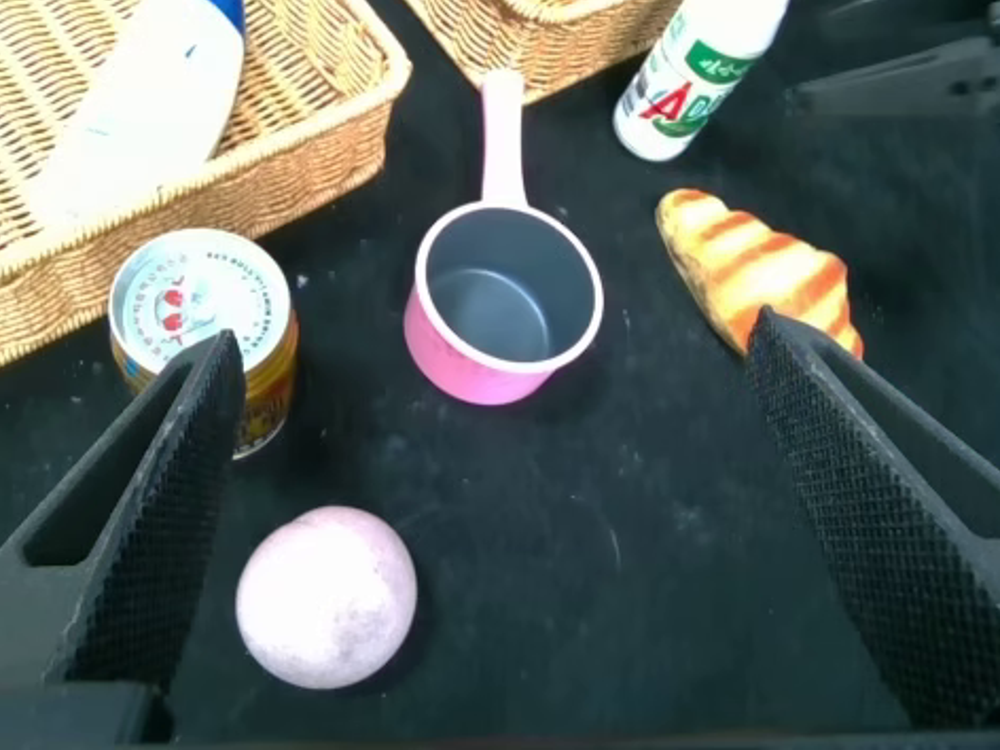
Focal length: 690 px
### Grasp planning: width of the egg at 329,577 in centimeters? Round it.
7 cm

